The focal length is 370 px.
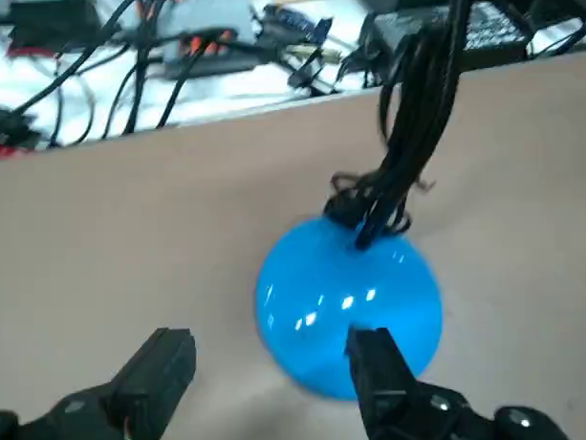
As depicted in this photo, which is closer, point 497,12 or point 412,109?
point 412,109

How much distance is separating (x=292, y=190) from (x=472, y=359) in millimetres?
192

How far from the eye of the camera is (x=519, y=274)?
0.306 metres

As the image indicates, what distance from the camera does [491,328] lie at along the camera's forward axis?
0.922ft

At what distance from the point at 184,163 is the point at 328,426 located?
0.764 ft

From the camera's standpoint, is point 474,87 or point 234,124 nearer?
point 234,124

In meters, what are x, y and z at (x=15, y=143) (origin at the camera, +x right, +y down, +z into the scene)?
(-0.234, -0.065, 0.312)

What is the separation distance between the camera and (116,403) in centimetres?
9.6

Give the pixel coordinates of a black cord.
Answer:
[414,121]

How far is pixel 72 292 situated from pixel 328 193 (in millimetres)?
210

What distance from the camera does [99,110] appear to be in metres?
0.346

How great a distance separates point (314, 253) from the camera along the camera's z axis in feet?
0.919

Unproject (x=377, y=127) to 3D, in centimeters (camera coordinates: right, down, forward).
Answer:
(8.4, -9.2, 36.6)

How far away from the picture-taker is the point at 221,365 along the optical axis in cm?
24.8

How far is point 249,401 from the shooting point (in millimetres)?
240

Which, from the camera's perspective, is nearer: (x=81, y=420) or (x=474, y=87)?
(x=81, y=420)

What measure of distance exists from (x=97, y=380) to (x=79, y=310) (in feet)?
0.162

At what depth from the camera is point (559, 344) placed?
280 mm
